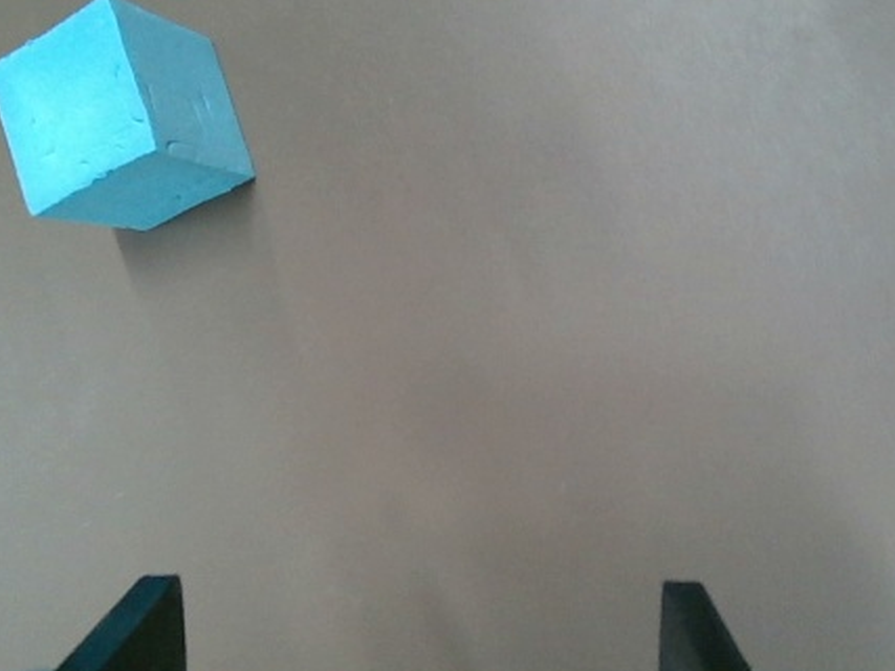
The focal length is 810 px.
(1) The blue block — how wide is it in reality, in millimetres? Answer in a sentence.
Solution: It measures about 83 mm.
